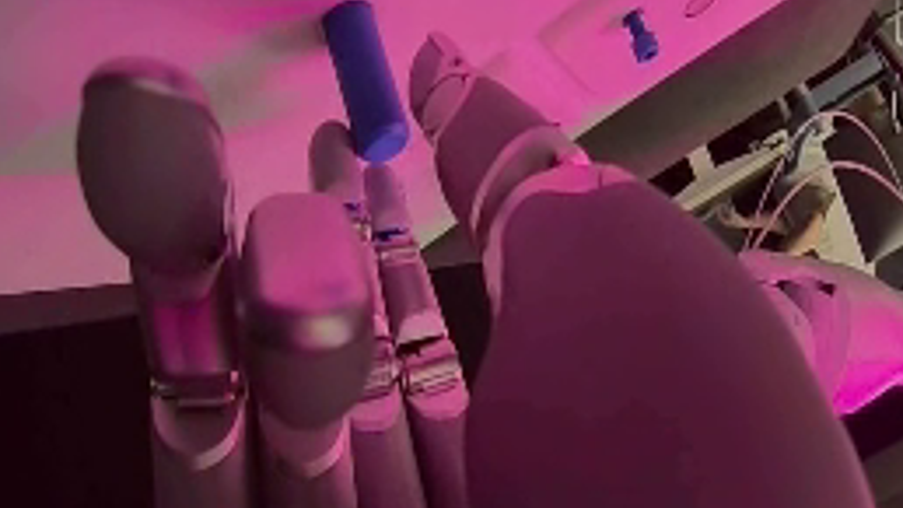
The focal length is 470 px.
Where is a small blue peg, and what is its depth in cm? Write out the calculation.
Location: (369, 78)
Opposite edges: (344, 1), (387, 164)
Apparent span = sqrt((387 - 344)^2 + (164 - 1)^2) = 169 px
True span ≈ 4.5 cm
Depth = focal length * true span / apparent span = 470 * 4.5 / 169 = 12.5 cm
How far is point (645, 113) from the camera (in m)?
0.42
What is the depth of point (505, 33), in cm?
20.2
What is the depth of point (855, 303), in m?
0.34
